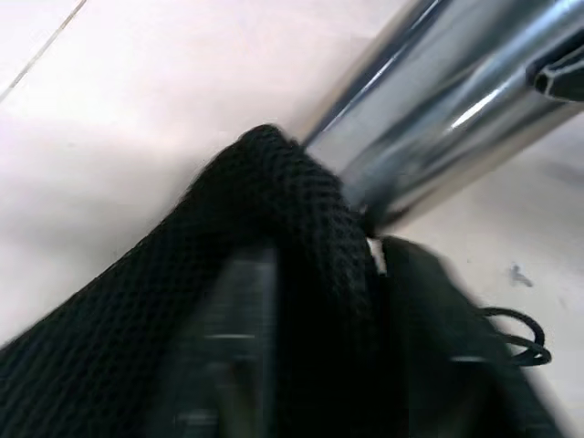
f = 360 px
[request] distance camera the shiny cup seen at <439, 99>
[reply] 76 mm.
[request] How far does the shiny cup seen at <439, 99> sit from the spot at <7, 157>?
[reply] 147 mm.
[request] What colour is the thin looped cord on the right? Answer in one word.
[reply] Black
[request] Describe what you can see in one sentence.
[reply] A piece of black mesh fabric lies next to a shiny silver cylinder on a pale surface, with a thin dark looped cord at the right and my blurry gripper at the bottom.
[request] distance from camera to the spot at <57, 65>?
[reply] 148 mm.
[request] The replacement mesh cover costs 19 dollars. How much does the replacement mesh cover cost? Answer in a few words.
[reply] 19 dollars
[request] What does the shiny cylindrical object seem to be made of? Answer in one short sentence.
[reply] It seems to be made of polished metal.
